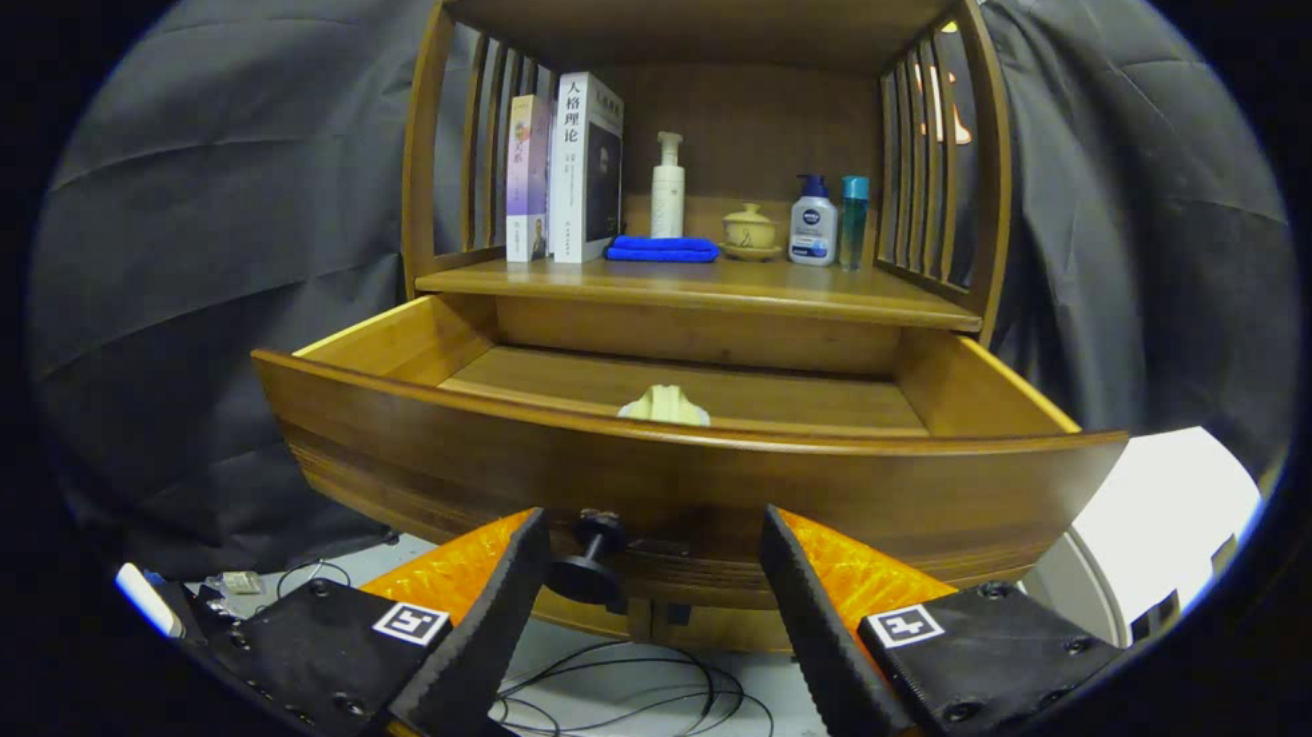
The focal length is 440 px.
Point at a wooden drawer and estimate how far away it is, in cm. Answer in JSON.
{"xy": [684, 474], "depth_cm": 14.5}
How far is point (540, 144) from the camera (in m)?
0.460
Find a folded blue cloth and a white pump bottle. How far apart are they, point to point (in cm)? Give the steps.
Folded blue cloth: at (660, 247), depth ~ 51.1 cm
White pump bottle: at (668, 187), depth ~ 54.1 cm
Gap across the image ~ 10.4 cm
Depth gap = 54.1 - 51.1 = 3.0 cm
Total distance = sqrt(gap across the image**2 + depth gap**2) = sqrt(10.4**2 + 3.0**2) = 10.8 cm
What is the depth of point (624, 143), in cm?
62.2
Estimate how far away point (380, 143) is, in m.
0.731
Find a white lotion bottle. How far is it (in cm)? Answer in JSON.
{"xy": [814, 226], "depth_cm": 52.9}
